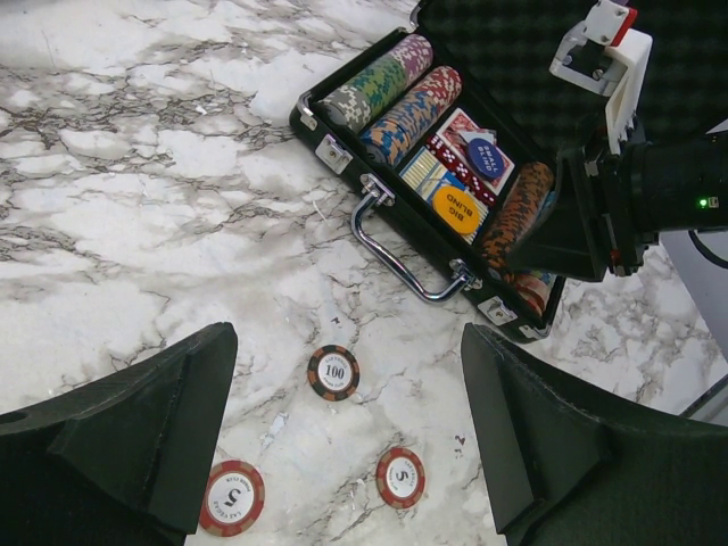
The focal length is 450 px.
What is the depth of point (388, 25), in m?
0.52
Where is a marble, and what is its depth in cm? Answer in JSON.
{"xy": [167, 209], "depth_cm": 30.3}
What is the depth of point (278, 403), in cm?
29.1
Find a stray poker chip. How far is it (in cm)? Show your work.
Position in the image: (332, 364)
Edge pixels: (333, 345), (333, 400)
Span in the image = 400 - 345 = 55 px
Actual span: about 3.9 cm
Distance from the camera = focal length * actual span / span in the image = 450 * 3.9 / 55 = 31.9 cm
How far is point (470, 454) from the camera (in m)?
0.35
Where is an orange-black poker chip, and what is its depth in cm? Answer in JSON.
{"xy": [400, 471], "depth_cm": 31.4}
